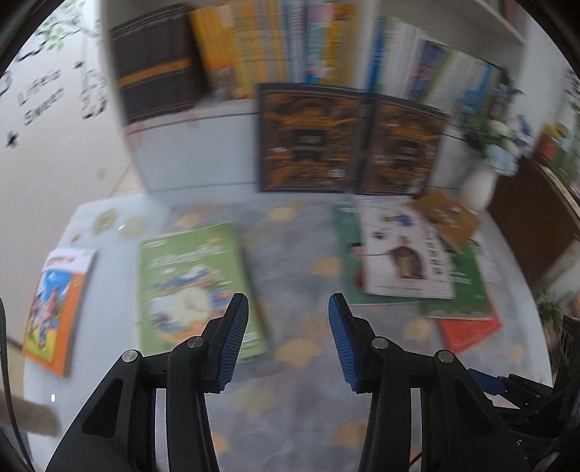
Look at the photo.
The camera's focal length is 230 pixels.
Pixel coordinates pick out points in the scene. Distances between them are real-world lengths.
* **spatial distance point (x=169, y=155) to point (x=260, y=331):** 16 inches
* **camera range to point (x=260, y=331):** 12 inches
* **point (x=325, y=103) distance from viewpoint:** 14 inches
